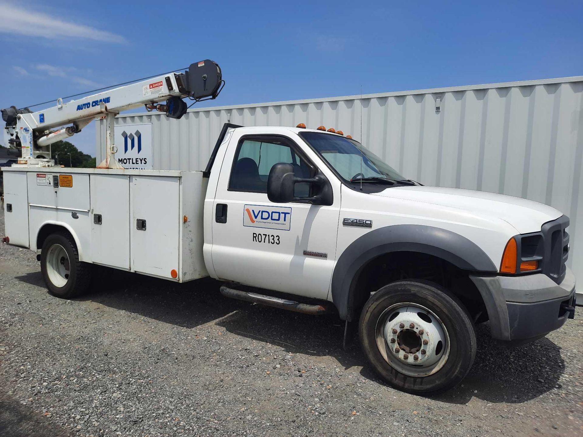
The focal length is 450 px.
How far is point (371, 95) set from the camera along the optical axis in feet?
23.4

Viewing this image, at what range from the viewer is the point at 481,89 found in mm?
6359

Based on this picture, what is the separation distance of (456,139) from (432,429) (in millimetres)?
4648

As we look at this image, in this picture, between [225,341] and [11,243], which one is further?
[11,243]

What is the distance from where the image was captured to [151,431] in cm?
291

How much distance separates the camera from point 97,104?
246 inches

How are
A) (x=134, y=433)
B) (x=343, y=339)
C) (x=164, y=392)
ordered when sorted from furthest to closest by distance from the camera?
1. (x=343, y=339)
2. (x=164, y=392)
3. (x=134, y=433)

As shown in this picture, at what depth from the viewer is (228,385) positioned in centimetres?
357

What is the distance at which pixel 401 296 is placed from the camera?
346 centimetres

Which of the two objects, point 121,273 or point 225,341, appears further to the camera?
point 121,273

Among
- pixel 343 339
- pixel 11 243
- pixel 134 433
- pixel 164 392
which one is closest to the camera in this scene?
pixel 134 433

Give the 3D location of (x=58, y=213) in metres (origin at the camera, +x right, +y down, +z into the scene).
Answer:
(-3.01, -0.06, 5.76)

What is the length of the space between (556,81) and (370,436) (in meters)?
5.32

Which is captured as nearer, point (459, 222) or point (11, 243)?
point (459, 222)

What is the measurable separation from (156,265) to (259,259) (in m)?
1.28

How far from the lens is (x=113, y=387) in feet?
11.4

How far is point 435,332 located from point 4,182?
6107 millimetres

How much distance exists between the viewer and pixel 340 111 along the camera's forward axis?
7.43 meters

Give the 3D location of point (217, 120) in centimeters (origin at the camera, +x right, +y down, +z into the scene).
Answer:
(-143, -189, 863)

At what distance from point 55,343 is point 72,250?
159 centimetres

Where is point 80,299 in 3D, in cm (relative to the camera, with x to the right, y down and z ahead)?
(-276, 107, 583)

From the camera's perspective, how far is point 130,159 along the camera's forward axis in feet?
33.2

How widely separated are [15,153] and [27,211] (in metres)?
1.74
